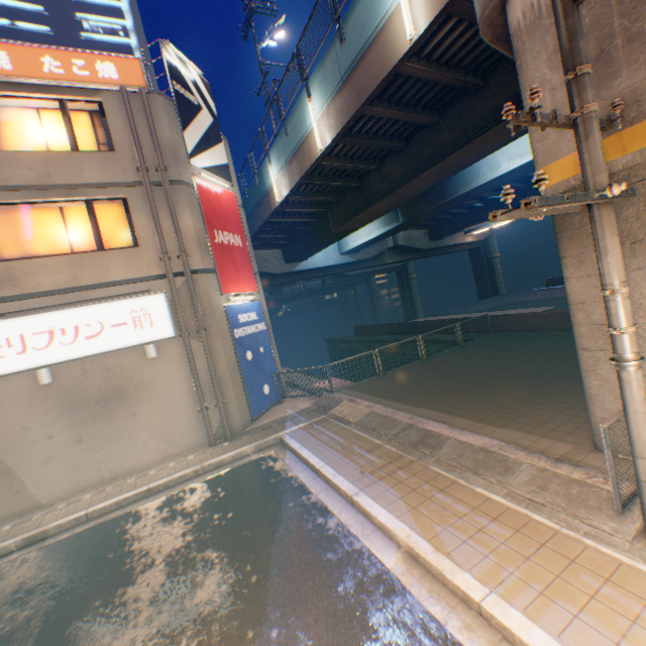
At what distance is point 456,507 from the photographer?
17.3ft

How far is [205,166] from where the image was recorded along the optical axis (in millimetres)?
12172

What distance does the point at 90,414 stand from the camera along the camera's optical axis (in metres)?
9.46

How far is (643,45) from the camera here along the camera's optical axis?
403cm

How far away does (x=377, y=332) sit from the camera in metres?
26.6

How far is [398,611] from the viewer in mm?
4016

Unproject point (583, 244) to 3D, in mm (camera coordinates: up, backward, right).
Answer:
(1231, -5082, 4105)

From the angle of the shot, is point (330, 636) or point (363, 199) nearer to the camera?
point (330, 636)

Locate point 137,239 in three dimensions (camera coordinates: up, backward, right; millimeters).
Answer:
(2657, -10305, -5909)

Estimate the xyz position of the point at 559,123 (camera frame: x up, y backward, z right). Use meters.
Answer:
(2.10, -3.41, 2.50)

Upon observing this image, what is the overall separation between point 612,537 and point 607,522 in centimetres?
21

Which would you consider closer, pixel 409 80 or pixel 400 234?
pixel 409 80

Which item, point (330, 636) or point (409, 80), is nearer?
point (330, 636)

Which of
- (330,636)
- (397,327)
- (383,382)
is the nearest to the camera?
(330,636)

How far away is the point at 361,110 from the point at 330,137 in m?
1.78

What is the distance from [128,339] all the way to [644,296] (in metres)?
11.7

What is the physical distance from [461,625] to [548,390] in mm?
6783

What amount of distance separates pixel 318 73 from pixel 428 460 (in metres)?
12.7

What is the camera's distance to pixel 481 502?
5.26 meters

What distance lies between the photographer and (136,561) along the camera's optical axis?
6.05 meters

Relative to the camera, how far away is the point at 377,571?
15.3 feet

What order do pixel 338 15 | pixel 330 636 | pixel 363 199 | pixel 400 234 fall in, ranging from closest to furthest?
1. pixel 330 636
2. pixel 338 15
3. pixel 363 199
4. pixel 400 234

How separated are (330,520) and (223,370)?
660 centimetres
